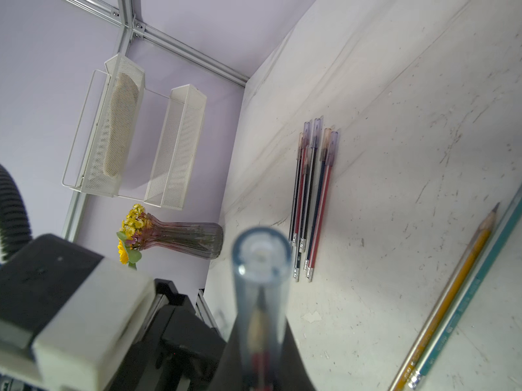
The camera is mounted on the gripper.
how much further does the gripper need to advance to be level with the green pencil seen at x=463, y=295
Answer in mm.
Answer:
48
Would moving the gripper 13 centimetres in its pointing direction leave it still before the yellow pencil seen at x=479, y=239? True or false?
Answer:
false
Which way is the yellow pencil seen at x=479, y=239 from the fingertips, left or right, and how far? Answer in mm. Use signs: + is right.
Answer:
+156
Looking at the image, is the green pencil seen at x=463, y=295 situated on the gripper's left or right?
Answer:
right
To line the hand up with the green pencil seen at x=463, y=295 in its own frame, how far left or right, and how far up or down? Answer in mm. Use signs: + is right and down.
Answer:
(+147, +46)
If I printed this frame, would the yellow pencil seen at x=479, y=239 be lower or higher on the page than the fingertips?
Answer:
higher
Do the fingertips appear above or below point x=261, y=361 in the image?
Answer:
above
